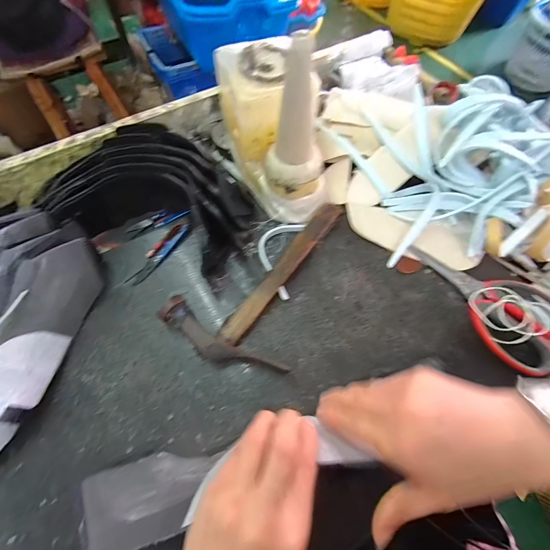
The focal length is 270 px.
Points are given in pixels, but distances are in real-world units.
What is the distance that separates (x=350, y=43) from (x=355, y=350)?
52.4 centimetres

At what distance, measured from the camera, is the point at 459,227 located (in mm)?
368

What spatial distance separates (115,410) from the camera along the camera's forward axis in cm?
27.6

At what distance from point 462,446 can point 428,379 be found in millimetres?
46

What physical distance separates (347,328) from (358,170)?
22.2 centimetres

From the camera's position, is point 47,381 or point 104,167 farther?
point 104,167

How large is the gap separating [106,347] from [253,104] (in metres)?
0.315

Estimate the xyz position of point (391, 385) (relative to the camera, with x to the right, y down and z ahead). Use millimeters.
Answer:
(89, 84, 209)

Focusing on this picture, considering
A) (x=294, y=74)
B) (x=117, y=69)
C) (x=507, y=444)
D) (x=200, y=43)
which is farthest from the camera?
(x=117, y=69)

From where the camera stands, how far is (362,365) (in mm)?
294

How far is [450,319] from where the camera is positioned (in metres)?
0.319

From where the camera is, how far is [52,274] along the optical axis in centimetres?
28.4

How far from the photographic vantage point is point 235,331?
0.954 ft

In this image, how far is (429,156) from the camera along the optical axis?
13.83 inches

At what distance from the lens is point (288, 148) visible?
0.943ft

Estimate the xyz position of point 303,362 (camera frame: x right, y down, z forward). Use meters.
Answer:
(0.031, 0.095, 0.298)

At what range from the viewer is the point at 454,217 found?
370 mm

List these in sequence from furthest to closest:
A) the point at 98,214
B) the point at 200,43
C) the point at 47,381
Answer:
the point at 200,43, the point at 98,214, the point at 47,381

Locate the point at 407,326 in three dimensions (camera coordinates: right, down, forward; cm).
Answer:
(15.3, 6.0, 31.8)

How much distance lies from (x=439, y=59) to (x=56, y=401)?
7.845 feet

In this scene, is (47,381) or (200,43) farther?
(200,43)

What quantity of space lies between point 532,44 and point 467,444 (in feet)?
7.326

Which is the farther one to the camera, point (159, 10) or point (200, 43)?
point (159, 10)
